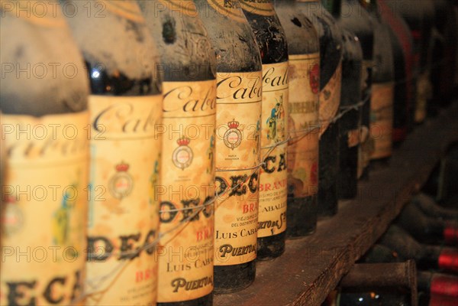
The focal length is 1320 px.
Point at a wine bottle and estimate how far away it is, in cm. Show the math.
Position in the image: (349, 115)
Opposite edges: (348, 197), (351, 32)
Span in pixels = √((351 - 348)² + (197 - 32)²) = 165 px
Real span ≈ 16.6 cm
Distance = focal length × real span / span in pixels = 1320 × 16.6 / 165 = 132.8 cm
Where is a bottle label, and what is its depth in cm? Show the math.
Position in the image: (186, 191)
Opposite edges: (183, 300), (191, 83)
Span in pixels = √((191 - 183)² + (300 - 83)²) = 217 px
Real span ≈ 14.9 cm
Distance = focal length × real span / span in pixels = 1320 × 14.9 / 217 = 90.6 cm
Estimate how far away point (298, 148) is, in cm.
117.1
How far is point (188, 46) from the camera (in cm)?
89.9
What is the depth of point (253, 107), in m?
1.001
